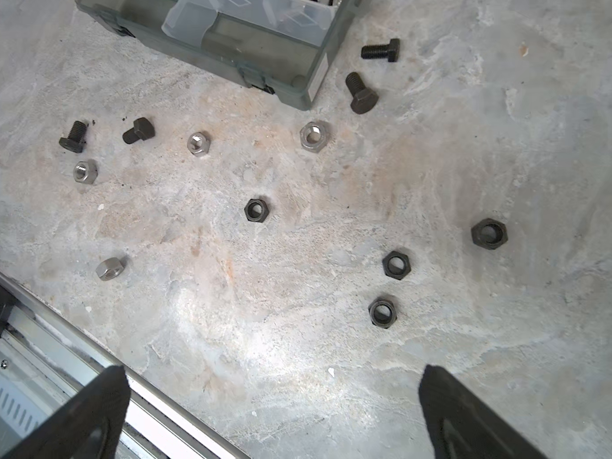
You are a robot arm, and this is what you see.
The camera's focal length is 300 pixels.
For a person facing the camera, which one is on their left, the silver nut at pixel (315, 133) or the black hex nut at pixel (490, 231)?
The black hex nut
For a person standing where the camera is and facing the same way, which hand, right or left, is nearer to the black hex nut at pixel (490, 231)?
Right
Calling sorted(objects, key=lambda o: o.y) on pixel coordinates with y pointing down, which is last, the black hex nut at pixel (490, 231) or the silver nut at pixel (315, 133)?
The black hex nut
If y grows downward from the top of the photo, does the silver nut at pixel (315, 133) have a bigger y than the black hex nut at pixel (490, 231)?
No
